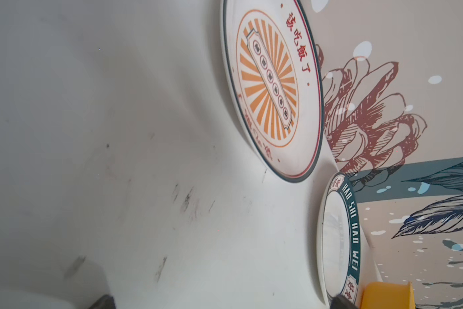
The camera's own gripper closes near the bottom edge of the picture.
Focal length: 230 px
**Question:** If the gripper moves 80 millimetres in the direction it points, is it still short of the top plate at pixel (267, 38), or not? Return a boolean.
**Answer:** true

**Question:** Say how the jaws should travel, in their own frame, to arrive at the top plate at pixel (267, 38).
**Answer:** right 4.5 centimetres, up 10.2 centimetres, forward 17.0 centimetres

